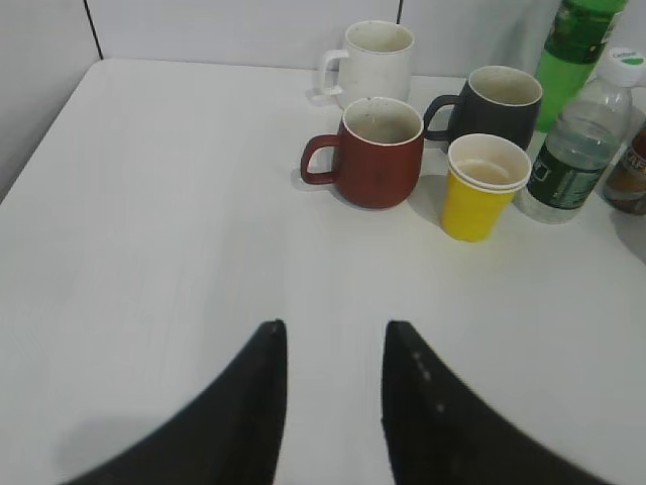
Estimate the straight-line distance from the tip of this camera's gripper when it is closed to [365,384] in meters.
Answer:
0.266

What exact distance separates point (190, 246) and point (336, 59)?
32.2cm

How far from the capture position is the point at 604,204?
52.4cm

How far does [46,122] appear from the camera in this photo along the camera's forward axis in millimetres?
607

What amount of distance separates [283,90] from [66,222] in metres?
0.311

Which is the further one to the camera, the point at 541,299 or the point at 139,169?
the point at 139,169

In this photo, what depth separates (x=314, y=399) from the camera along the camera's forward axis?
0.360 m

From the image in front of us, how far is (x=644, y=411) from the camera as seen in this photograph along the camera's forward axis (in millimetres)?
368

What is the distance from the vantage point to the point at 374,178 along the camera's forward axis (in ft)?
1.522

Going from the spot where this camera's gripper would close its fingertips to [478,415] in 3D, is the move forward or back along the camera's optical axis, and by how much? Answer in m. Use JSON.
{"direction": "back", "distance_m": 0.043}

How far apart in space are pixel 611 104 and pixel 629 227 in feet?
0.502

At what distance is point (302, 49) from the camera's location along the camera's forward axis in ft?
2.164

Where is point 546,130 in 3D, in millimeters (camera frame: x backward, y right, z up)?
(-603, 269, 114)

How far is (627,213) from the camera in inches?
20.29

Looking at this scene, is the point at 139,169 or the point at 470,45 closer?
the point at 139,169

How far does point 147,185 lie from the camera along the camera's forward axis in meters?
0.506

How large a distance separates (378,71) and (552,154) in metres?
0.212

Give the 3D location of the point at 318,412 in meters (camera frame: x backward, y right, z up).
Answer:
(-0.353, -0.003, -0.133)

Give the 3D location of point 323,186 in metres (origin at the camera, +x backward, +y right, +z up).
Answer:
(-0.520, 0.000, 0.041)

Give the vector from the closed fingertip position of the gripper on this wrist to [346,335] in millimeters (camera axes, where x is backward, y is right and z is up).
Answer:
(-277, 17, -57)

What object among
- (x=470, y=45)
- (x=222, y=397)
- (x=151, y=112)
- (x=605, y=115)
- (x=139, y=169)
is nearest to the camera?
(x=222, y=397)

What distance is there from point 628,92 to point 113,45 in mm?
598

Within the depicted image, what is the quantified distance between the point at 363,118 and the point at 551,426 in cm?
31.4

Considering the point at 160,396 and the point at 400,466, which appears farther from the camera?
the point at 160,396

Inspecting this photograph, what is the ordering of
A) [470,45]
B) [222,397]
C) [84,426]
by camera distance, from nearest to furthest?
[222,397] < [84,426] < [470,45]

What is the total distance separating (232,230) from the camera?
18.47 inches

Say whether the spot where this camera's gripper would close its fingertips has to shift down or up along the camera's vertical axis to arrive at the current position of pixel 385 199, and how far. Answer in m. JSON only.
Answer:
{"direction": "up", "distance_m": 0.057}
